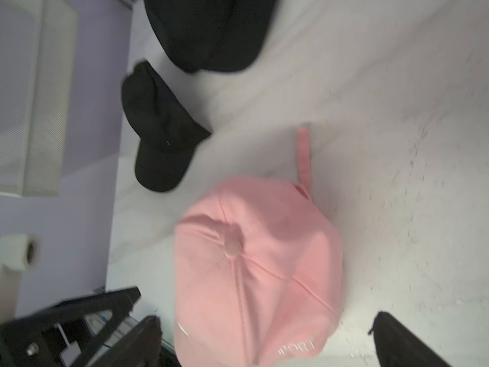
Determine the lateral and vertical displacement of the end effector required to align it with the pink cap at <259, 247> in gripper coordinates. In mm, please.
Left: 6 mm / down: 24 mm.
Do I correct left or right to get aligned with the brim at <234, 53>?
Left.
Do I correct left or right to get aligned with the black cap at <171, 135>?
Left.
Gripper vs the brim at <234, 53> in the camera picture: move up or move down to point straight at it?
Up.
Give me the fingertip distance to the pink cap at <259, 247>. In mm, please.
About 85 mm.
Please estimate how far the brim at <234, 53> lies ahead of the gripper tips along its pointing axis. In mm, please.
About 374 mm.
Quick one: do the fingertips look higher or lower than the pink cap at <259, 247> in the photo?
Lower.
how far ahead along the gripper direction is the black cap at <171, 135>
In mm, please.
About 324 mm.
